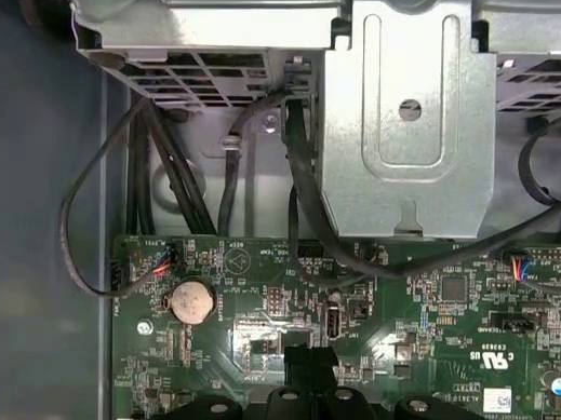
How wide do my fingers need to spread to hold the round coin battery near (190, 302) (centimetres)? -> 2.0 cm.
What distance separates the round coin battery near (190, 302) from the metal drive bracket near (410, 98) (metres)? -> 0.136 m.
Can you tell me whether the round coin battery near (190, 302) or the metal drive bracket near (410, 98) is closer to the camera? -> The metal drive bracket.
